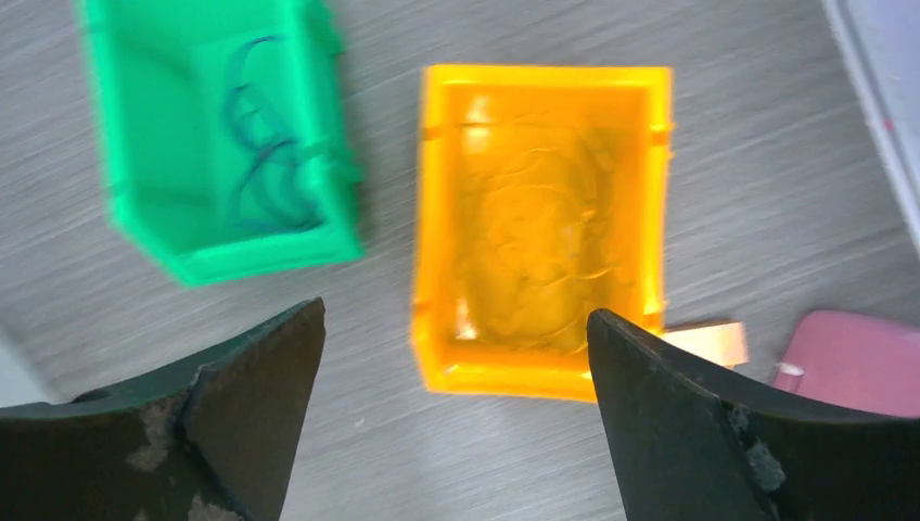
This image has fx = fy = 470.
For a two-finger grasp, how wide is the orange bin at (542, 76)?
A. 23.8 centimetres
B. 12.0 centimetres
B

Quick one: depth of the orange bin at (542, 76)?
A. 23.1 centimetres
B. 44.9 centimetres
A

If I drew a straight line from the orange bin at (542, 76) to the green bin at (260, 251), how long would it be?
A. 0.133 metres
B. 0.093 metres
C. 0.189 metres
C

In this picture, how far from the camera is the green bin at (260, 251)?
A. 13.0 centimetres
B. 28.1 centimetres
B

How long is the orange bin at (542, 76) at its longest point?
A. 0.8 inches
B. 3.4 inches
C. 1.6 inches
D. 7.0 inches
D

